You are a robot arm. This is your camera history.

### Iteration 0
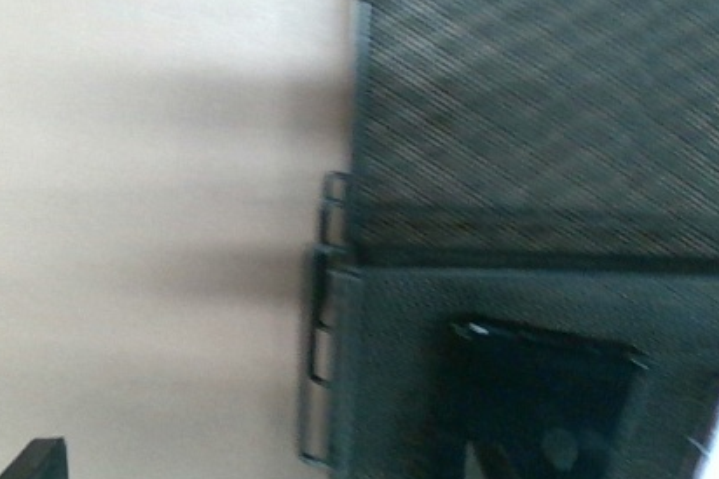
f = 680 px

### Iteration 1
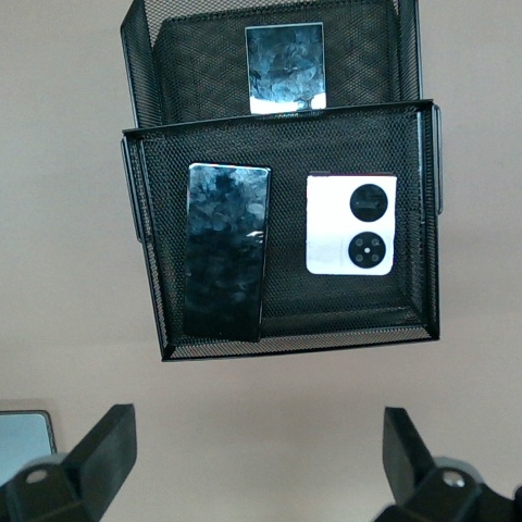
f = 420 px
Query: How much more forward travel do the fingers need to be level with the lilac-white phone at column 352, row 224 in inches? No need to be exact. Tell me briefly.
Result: About 8 inches, forward only.
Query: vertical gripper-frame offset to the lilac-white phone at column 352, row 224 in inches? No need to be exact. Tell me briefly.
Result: It's 3 inches up.
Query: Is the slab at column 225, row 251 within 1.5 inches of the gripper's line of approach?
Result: no
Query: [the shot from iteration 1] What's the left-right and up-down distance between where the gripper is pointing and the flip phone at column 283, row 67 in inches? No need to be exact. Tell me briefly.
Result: Shift it 0 inches right and 9 inches up.
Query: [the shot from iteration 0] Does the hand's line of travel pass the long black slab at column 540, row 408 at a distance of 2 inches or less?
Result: no
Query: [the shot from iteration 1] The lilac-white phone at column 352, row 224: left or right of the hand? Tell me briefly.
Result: Right!
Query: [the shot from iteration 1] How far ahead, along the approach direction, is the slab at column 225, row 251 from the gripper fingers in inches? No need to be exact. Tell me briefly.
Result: Roughly 8 inches.
